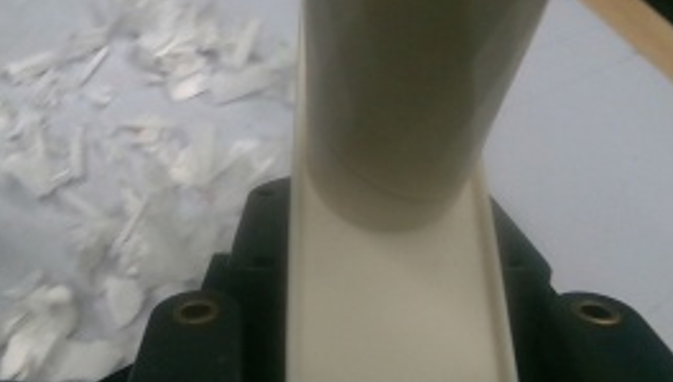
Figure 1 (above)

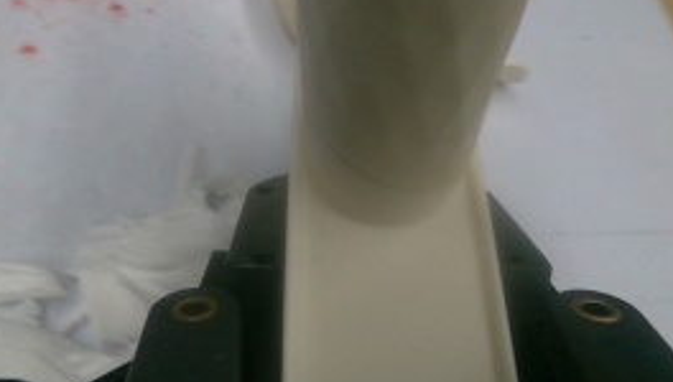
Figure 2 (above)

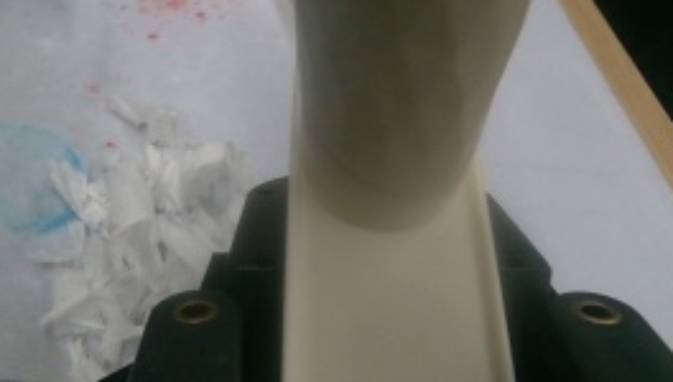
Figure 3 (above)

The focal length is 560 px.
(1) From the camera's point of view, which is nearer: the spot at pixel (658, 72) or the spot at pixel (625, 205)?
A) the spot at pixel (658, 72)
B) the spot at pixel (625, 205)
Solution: B
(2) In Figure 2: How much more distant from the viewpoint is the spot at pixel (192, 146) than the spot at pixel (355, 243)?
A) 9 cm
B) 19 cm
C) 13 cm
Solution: A
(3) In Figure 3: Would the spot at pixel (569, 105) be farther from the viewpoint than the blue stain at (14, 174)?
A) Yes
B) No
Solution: A
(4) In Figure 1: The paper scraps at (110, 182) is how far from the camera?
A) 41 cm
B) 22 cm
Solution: B
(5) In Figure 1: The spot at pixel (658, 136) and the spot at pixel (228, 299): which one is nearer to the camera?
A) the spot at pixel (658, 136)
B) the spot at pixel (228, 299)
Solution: B
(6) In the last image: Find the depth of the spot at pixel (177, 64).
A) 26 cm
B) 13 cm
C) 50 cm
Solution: A
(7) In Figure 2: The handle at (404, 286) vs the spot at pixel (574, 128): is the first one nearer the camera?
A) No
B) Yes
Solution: B
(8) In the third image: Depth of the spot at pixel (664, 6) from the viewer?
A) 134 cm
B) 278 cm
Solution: A
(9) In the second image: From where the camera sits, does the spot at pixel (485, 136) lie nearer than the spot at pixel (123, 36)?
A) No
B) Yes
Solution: A
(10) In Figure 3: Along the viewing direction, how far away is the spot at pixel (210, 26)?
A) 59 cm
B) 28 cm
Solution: B
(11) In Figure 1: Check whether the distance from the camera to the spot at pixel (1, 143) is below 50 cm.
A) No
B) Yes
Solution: B
